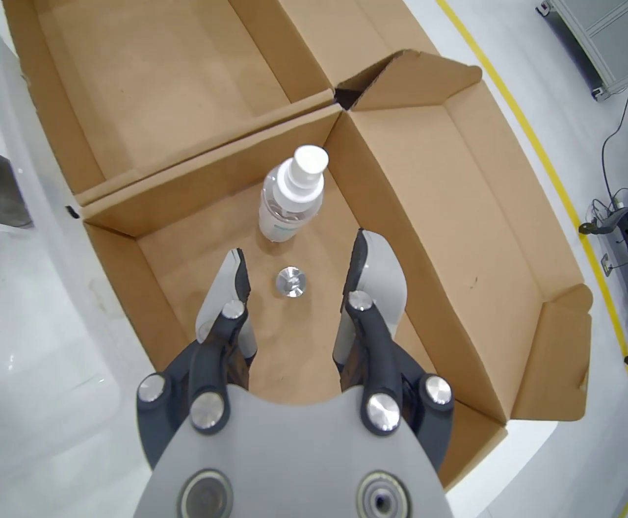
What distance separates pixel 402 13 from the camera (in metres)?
0.319

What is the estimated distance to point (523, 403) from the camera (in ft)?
0.659

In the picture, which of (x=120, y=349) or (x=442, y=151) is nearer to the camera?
(x=120, y=349)

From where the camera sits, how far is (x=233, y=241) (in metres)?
0.230

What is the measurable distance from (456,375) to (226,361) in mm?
260

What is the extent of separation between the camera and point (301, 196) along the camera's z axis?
0.127m

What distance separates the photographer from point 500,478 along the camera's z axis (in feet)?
0.875

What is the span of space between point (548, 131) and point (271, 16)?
2.069 meters

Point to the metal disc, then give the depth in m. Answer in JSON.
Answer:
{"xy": [292, 283], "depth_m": 0.234}

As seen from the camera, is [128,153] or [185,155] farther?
[128,153]

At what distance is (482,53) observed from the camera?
1.292 m

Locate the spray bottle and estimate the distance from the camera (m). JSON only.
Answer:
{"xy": [292, 196], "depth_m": 0.126}

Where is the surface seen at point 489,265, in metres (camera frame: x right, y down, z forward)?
(0.201, 0.016, 0.243)

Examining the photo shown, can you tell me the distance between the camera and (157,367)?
14.8cm

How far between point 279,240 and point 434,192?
160 mm

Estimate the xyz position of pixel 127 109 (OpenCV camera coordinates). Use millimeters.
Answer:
(-174, -139, 222)

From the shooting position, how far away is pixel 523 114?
1.311m

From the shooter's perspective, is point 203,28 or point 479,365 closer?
point 479,365

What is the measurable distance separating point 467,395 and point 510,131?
0.335 metres
